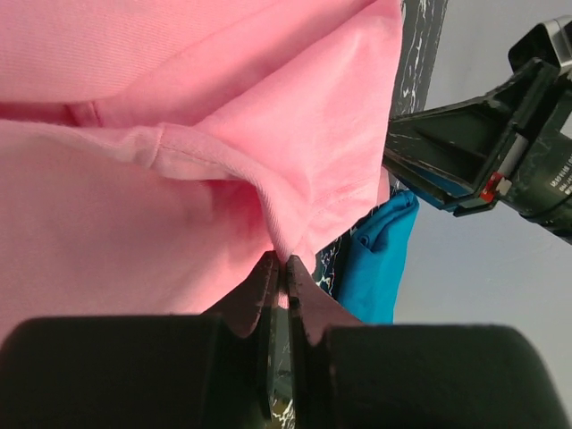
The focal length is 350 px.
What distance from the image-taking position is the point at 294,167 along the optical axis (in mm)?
157

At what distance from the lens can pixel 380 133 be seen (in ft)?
0.634

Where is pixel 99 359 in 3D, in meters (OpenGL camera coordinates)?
(-0.017, -0.013, -0.031)

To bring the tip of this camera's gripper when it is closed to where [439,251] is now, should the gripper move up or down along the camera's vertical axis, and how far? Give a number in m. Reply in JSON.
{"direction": "down", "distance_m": 0.032}

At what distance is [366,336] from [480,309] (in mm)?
576

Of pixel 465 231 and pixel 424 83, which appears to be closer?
pixel 424 83

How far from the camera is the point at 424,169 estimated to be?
0.226 metres

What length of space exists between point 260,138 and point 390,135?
4.90 inches

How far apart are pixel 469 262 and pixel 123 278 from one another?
510 mm

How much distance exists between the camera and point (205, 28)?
0.370 ft

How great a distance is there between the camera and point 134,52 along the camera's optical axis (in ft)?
0.311

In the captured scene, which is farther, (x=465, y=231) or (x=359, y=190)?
(x=465, y=231)

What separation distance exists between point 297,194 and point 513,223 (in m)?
0.429

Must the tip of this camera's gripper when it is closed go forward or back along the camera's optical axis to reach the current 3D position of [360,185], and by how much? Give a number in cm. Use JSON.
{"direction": "forward", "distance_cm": 5.0}

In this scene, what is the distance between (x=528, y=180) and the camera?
212mm

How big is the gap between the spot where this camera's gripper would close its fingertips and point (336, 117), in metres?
0.078

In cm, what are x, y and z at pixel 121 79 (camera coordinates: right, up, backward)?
(-4.5, 3.8, -9.4)

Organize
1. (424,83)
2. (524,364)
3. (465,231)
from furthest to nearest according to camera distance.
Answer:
(465,231) → (424,83) → (524,364)

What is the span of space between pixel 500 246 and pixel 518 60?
0.292m

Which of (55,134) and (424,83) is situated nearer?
(55,134)

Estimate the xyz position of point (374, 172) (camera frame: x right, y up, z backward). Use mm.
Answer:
(50, 26, -201)

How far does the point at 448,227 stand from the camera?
0.506 metres

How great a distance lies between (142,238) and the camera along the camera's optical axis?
0.116 meters

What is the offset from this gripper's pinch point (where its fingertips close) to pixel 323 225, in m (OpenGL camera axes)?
(0.023, 0.015, -0.048)

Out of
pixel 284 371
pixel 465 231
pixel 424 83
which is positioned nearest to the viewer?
pixel 284 371

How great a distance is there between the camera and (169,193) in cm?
12.1

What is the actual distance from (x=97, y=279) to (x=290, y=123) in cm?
9.4
